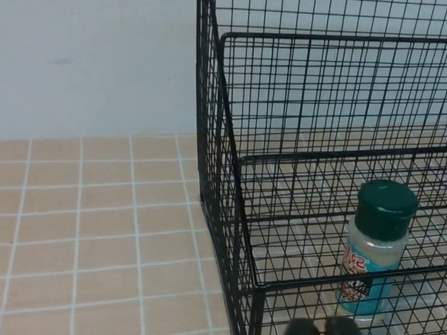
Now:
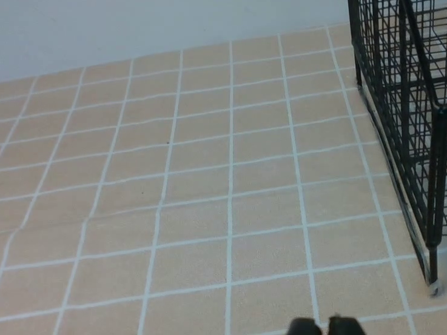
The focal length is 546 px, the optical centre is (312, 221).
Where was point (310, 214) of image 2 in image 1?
[149, 328]
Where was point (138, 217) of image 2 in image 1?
out of view
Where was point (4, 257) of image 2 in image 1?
out of view
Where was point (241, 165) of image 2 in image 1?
[85, 273]
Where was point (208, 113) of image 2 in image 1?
[55, 213]
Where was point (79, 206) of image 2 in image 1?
out of view
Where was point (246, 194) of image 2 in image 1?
[89, 304]
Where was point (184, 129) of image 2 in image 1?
[28, 229]
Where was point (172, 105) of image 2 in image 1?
[17, 200]
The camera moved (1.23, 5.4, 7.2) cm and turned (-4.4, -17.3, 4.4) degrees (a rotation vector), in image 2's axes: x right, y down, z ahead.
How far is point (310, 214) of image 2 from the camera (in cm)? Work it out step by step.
Match in image 1: (149, 328)
Lens distortion: small
With the camera's turn undone = (149, 328) rotated by (4.4, 17.3, -4.4) degrees = (326, 287)
Parallax in y = 287 − 214 = 73 px
Pixels from centre = 287 − 221 = 66 px
Depth = (focal length × move down − pixels from centre × move ahead) / parallax = (546 × 5.4 − 66 × 7.2) / 73 = (2948.4 − 475.2) / 73 = 2473.2 / 73 = 33.9 cm
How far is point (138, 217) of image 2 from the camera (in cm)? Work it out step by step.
Match in image 1: out of view, so can't triangulate
Estimated depth ≈ 35.6 cm
